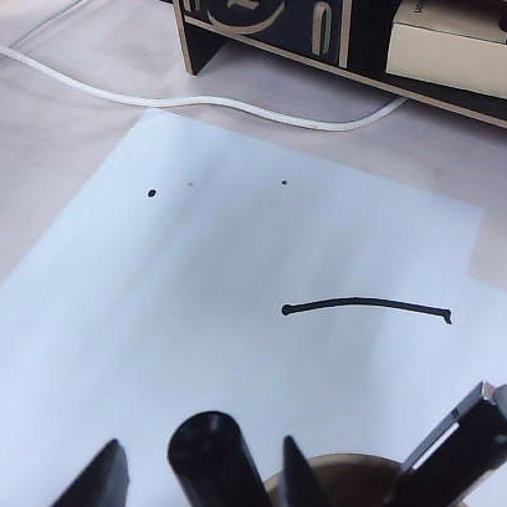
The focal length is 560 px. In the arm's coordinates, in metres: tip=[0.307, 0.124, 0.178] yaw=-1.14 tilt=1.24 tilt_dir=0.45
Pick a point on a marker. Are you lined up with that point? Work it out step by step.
Marker: at (216, 470)
Going straight down, the gripper lands at: (217, 474)
Gap right in the picture ≈ 0.000 m
Gap up in the picture ≈ 0.001 m
Picture right, in the arm's axes = (cos(yaw), sin(yaw)) = (cos(-1.14), sin(-1.14)) = (0.418, -0.909)
Picture up, in the arm's axes = (-sin(yaw), cos(yaw)) = (0.909, 0.418)
Move = gap right × picture right + gap up × picture up = 0.000 × (0.418, -0.909) + 0.001 × (0.909, 0.418) = (0.001, 0.000) m
Target = tip + move = (0.307, 0.124) + (0.001, 0.000) = (0.308, 0.124) m
Distance to move = √(0.001² + 0.000²) = 0.001 m
Lined up (within 0.02 m)? 0.001 < 0.02, so yes
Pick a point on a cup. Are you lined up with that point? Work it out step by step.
Cup: at (352, 476)
Going straight down, the gripper lands at: (217, 474)
Gap right in the picture ≈ 0.030 m
Gap up in the picture ≈ 0.013 m
Picture right, in the arm's axes = (cos(yaw), sin(yaw)) = (cos(-1.14), sin(-1.14)) = (0.418, -0.909)
Picture up, in the arm's axes = (-sin(yaw), cos(yaw)) = (0.909, 0.418)
Move = gap right × picture right + gap up × picture up = 0.030 × (0.418, -0.909) + 0.013 × (0.909, 0.418) = (0.024, -0.022) m
Target = tip + move = (0.307, 0.124) + (0.024, -0.022) = (0.331, 0.102) m
Distance to move = √(0.024² + (-0.022)²) = 0.033 m
Lined up (within 0.02 m)? 0.033 ≥ 0.02, so no
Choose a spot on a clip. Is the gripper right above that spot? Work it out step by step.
Clip: at (464, 410)
Going straight down, the gripper lands at: (217, 474)
Gap right in the picture ≈ 0.051 m
Gap up in the picture ≈ 0.014 m
Picture right, in the arm's axes = (cos(yaw), sin(yaw)) = (cos(-1.14), sin(-1.14)) = (0.418, -0.909)
Picture up, in the arm's axes = (-sin(yaw), cos(yaw)) = (0.909, 0.418)
Move = gap right × picture right + gap up × picture up = 0.051 × (0.418, -0.909) + 0.014 × (0.909, 0.418) = (0.034, -0.041) m
Target = tip + move = (0.307, 0.124) + (0.034, -0.041) = (0.341, 0.083) m
Distance to move = √(0.034² + (-0.041)²) = 0.053 m
Lined up (within 0.02 m)? 0.053 ≥ 0.02, so no
